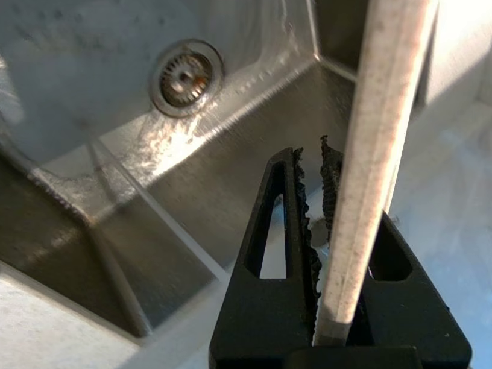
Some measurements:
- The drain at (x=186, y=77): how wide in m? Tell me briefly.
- The drain at (x=186, y=77) is approximately 0.115 m in width.
